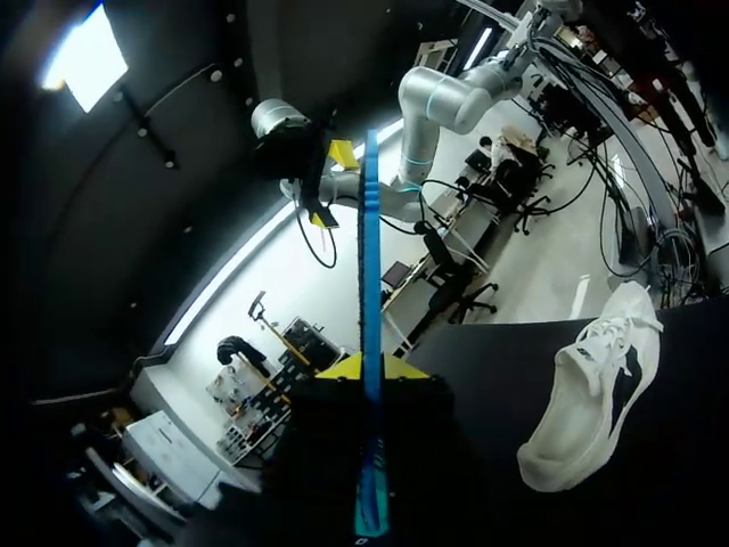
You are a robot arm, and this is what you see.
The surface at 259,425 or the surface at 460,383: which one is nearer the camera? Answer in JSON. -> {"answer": "surface at 460,383"}
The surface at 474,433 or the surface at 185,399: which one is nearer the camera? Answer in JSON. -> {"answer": "surface at 474,433"}
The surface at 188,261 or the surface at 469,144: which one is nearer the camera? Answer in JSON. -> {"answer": "surface at 188,261"}
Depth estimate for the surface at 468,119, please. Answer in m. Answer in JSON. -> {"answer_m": 0.39}
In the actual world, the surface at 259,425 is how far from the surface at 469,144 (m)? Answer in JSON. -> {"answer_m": 5.84}
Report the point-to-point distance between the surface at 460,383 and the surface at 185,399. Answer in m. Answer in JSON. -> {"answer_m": 4.11}
